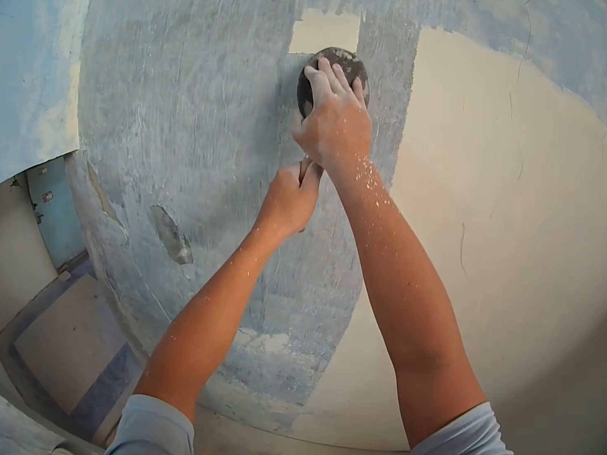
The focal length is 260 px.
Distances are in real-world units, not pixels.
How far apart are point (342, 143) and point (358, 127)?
3.1 cm

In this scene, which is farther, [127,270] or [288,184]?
[127,270]

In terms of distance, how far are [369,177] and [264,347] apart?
0.71 metres

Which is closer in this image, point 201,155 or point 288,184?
point 288,184

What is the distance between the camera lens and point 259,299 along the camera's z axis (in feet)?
2.20

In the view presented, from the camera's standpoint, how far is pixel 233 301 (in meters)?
0.28

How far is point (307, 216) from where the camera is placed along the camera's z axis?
0.33 m

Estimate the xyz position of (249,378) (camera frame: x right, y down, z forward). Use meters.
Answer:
(-0.232, 0.659, 0.951)

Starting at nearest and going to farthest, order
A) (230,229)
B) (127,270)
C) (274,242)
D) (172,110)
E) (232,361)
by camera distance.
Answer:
(274,242)
(172,110)
(230,229)
(127,270)
(232,361)

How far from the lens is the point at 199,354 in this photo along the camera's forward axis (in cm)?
25.4

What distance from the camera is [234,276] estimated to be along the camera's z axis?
0.927 ft

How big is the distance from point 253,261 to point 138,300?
0.94 m

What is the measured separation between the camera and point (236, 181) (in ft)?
1.68

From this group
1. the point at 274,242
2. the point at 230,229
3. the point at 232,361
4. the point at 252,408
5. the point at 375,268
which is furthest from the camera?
the point at 252,408

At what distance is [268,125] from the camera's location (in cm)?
43.5

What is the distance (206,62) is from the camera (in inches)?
15.51

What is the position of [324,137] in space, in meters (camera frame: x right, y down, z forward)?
(0.025, -0.106, 0.288)

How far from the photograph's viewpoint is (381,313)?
275 mm

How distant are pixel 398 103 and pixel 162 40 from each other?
0.50m

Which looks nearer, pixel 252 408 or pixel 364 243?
pixel 364 243

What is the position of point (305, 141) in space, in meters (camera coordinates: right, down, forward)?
(0.003, -0.107, 0.305)

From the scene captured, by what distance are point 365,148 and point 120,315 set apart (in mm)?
1426

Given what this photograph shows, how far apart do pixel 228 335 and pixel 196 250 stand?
41.7 centimetres
